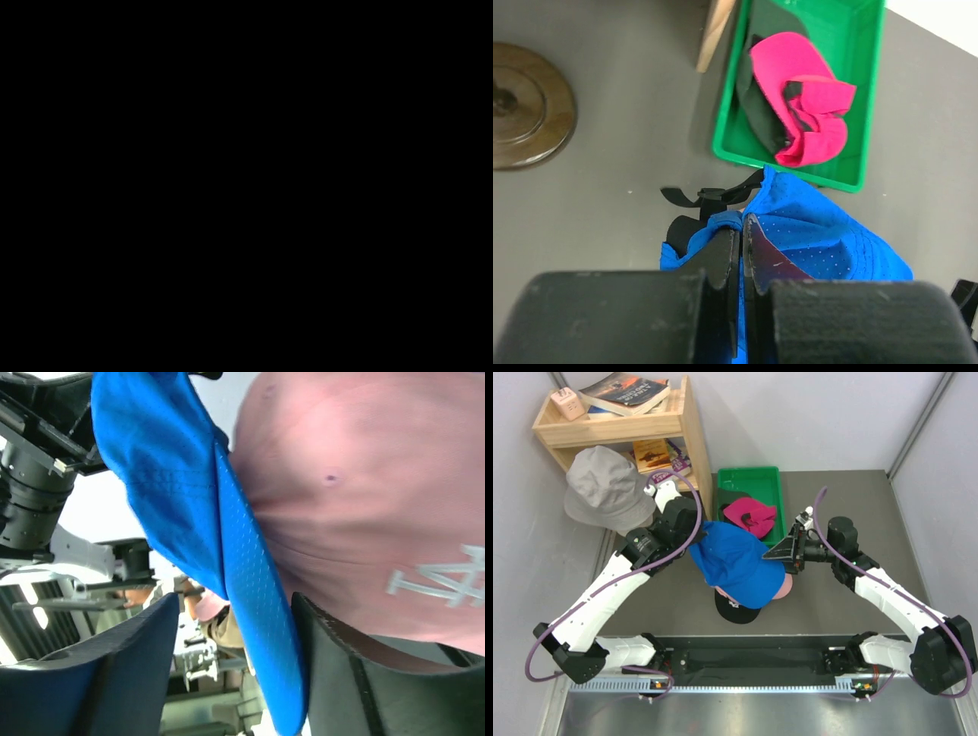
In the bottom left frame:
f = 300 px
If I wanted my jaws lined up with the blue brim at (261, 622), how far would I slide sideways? From here, 11mm to the right.
